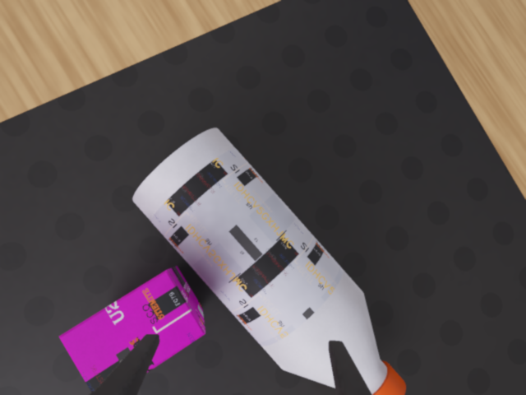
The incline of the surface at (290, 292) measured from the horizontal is 6 degrees.
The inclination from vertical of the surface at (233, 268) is 59 degrees.
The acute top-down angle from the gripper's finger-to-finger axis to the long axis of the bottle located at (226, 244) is 46 degrees.
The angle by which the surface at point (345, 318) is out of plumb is 73 degrees.
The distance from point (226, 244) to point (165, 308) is 0.05m.
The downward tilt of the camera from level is 78 degrees.
